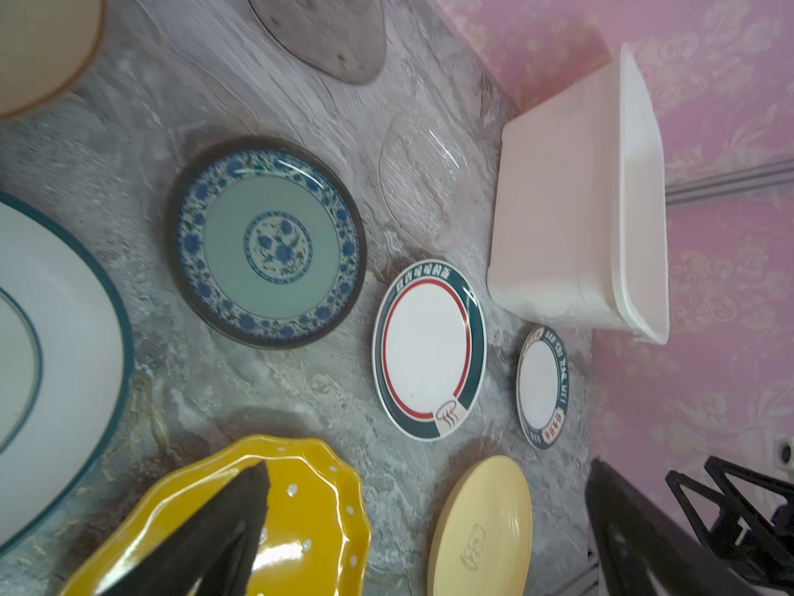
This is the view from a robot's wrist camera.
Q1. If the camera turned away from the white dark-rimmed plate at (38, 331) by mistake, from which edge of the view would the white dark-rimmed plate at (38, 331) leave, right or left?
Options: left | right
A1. left

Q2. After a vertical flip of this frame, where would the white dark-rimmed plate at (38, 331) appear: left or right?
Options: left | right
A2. left

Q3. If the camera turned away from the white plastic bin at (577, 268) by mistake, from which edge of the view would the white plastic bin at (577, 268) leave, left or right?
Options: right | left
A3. right

